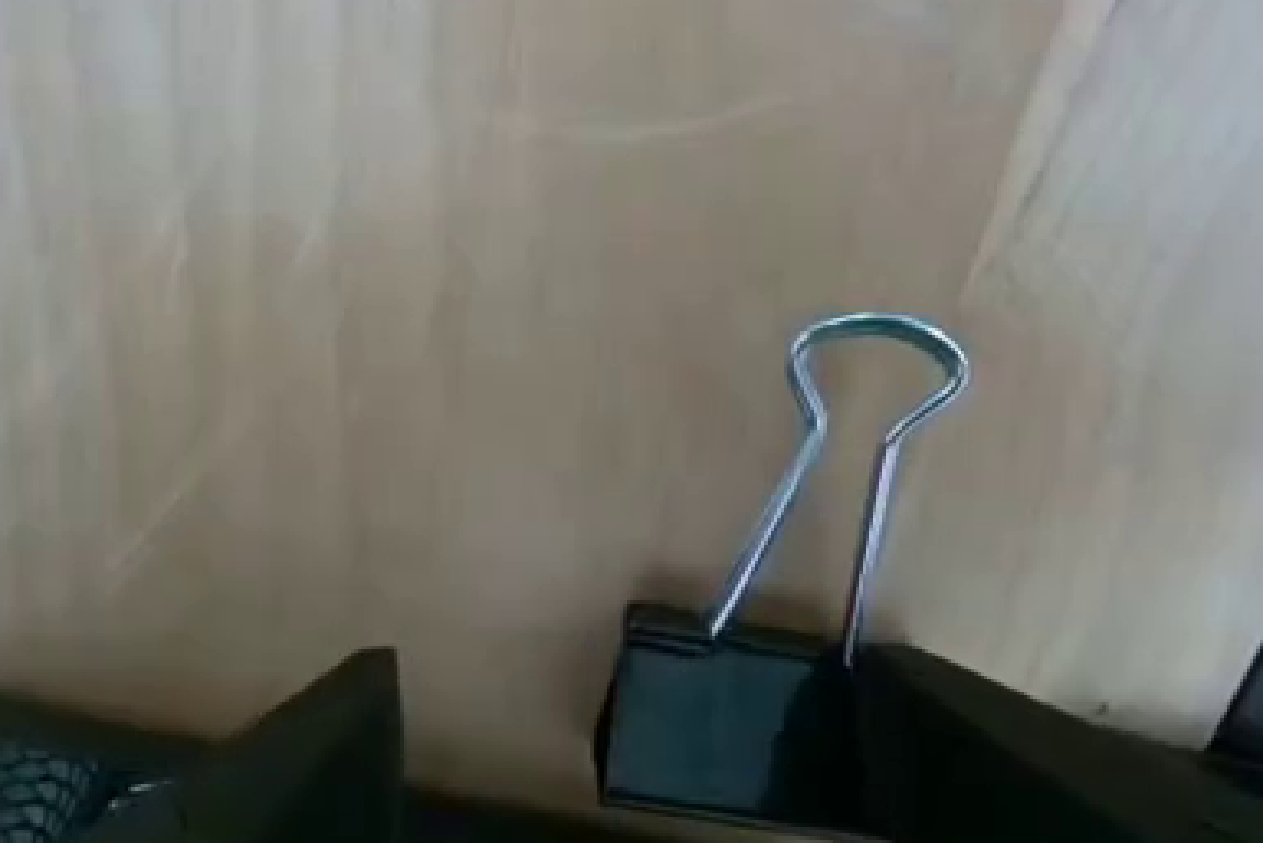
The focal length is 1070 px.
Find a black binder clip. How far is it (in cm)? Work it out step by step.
Pixel: (729, 729)
Endpoints: (735, 821), (824, 320)
Apparent size = √((824 - 735)² + (821 - 320)²) = 509 px
Real size ≈ 5.2 cm
Distance from the camera = focal length × real size / apparent size = 1070 × 5.2 / 509 = 10.9 cm
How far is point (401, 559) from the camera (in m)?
0.109
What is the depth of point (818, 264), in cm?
9.5
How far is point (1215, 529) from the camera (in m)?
0.103
